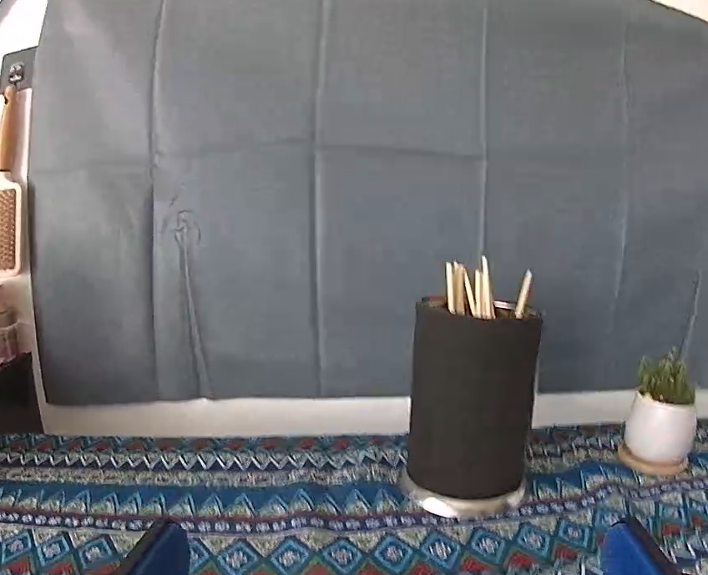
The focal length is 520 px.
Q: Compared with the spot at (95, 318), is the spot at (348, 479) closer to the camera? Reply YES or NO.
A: YES
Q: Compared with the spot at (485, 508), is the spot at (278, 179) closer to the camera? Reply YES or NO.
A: NO
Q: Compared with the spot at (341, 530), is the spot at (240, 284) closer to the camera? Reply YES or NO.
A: NO
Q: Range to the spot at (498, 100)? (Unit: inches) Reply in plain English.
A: That's 23.9 inches.
